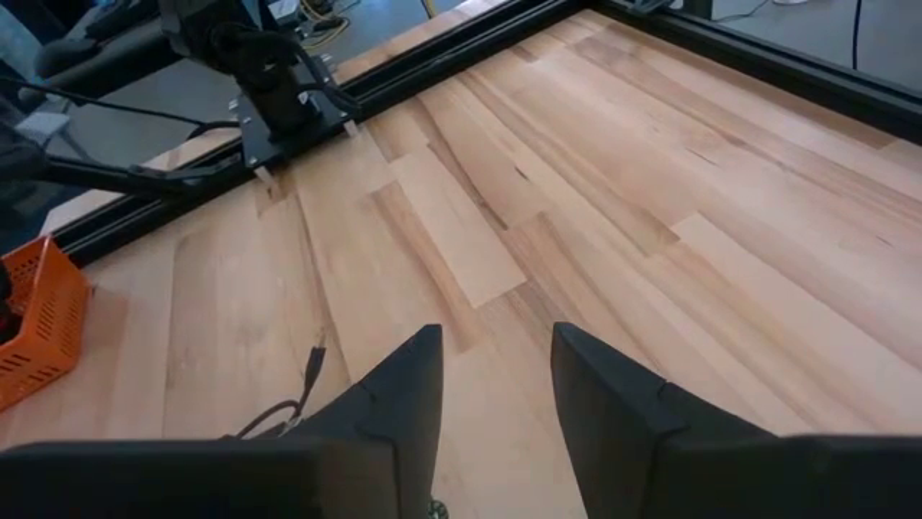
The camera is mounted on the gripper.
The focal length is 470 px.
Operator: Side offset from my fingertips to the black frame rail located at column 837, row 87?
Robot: right 25.8 cm
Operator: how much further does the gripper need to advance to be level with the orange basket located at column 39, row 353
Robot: 22.1 cm
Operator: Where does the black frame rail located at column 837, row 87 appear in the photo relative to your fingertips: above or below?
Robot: above
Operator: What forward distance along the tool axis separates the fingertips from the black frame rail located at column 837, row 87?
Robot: 25.5 cm
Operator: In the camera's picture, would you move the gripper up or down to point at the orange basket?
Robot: down
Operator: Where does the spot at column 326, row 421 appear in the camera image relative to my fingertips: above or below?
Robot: below
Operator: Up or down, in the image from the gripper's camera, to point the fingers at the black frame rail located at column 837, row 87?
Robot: up
